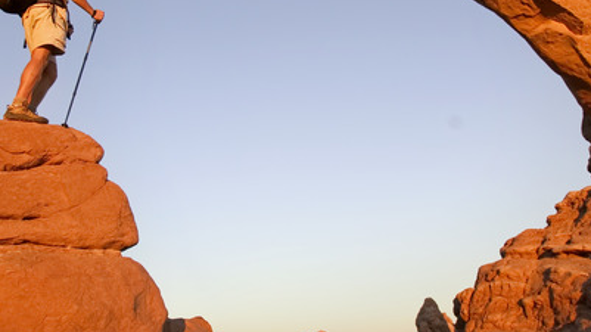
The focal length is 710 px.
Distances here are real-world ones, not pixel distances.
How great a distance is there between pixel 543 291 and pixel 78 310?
6090 mm

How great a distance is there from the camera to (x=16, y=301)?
4575 mm

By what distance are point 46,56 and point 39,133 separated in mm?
1008

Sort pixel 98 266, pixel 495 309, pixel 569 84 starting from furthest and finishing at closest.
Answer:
pixel 569 84
pixel 495 309
pixel 98 266

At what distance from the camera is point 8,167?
520cm

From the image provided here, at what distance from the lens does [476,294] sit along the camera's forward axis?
961 cm

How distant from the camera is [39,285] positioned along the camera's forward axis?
4.67 m

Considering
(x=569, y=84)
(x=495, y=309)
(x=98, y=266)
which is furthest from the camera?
(x=569, y=84)

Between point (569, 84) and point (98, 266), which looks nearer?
point (98, 266)

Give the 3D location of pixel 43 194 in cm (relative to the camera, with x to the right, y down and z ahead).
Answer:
(-189, 21, 522)

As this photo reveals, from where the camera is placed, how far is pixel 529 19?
10.9 meters

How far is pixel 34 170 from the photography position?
5.31 m

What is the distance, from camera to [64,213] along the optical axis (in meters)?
5.24

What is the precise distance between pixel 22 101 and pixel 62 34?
74 cm

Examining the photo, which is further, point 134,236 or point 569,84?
point 569,84

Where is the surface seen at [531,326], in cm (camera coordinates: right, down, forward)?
(279, 189, 889)

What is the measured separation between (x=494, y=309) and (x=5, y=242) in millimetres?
6443

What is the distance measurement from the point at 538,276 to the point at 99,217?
19.7ft

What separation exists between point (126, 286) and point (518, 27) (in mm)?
8085

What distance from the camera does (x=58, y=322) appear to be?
465 cm

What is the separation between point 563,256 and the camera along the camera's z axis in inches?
375

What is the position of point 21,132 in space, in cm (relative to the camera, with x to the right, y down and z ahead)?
(-212, -26, 533)
